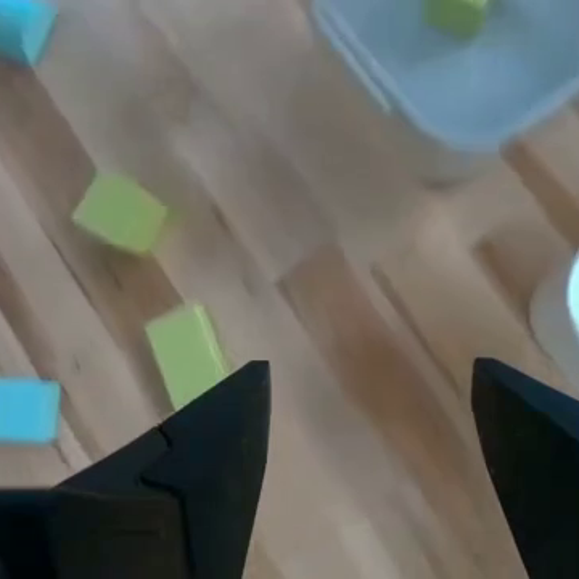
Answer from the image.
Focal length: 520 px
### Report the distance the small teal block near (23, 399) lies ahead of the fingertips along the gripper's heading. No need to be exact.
13 centimetres

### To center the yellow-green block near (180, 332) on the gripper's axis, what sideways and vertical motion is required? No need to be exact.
Left 8 centimetres, then down 6 centimetres

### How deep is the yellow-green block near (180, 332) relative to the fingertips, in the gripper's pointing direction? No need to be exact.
14 centimetres

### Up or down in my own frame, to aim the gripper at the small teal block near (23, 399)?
Down

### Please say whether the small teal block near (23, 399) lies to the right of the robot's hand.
Nope

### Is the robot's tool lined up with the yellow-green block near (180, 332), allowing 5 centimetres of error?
Nope

